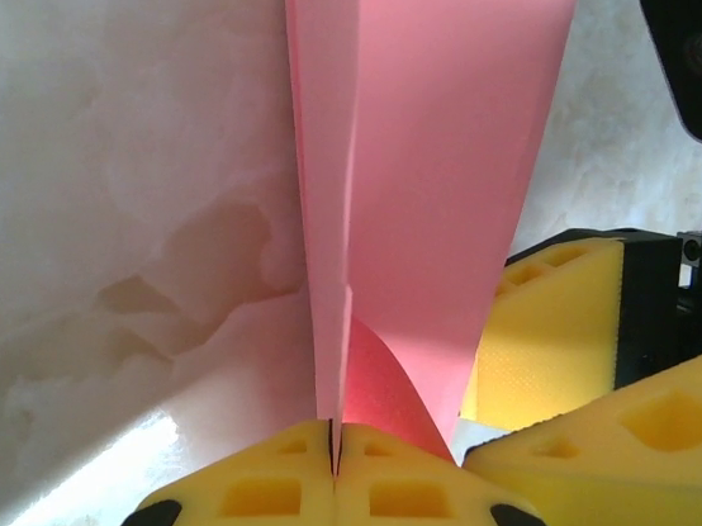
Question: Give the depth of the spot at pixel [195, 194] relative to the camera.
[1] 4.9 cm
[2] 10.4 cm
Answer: [2]

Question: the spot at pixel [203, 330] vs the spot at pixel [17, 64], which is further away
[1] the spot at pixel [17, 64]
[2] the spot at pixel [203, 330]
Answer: [2]

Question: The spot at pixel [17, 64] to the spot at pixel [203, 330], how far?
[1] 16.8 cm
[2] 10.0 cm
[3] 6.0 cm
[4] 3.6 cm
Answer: [3]

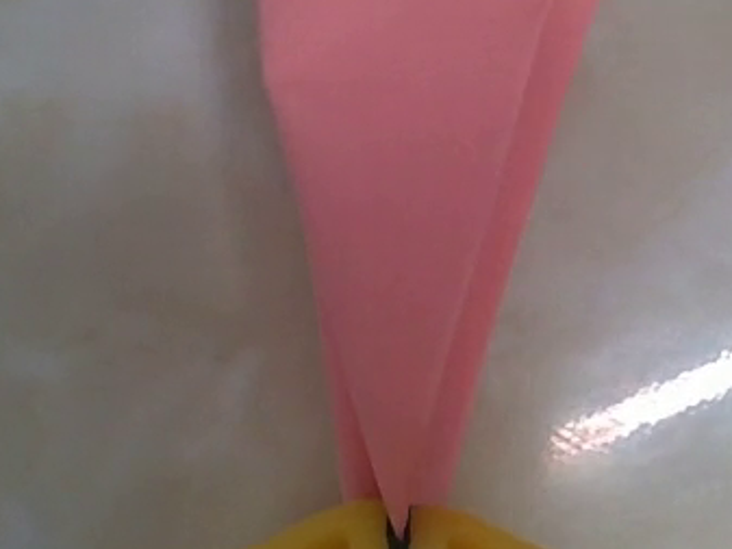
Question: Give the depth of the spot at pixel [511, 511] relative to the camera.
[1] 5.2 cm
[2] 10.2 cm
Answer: [2]

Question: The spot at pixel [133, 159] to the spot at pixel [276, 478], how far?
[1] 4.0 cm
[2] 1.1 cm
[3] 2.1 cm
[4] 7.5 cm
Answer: [1]

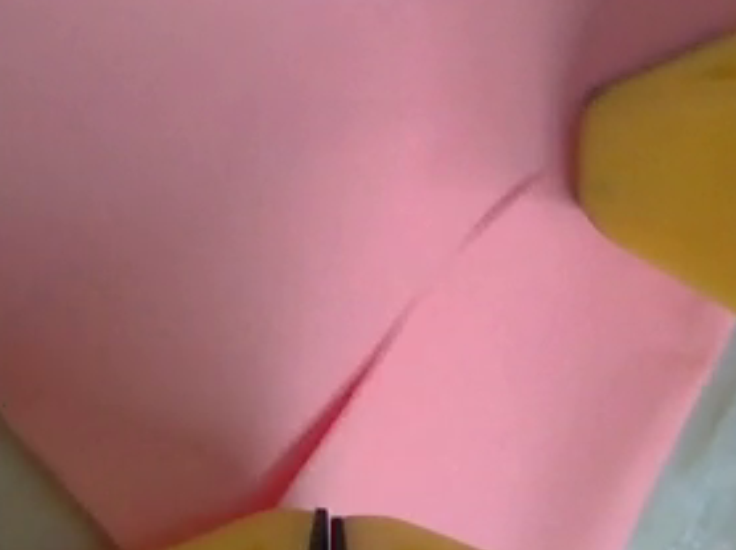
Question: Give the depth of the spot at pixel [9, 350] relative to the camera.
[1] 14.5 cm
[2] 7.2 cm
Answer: [2]

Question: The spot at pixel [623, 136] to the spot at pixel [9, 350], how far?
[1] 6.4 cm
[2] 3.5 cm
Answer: [1]

